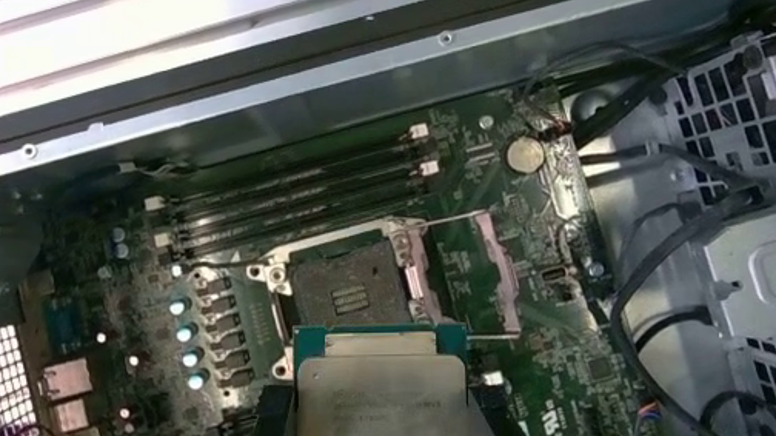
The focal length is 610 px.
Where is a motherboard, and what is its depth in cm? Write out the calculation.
Pixel: (142, 319)
Edges: (44, 382), (607, 269)
Size in pixels = √((607 - 44)² + (382 - 269)²) = 574 px
Physical size ≈ 30.2 cm
Distance from the camera = focal length · physical size / size in pixels = 610 · 30.2 / 574 = 32.1 cm
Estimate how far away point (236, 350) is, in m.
0.333
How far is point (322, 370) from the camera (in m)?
0.155
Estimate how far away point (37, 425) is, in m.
0.297
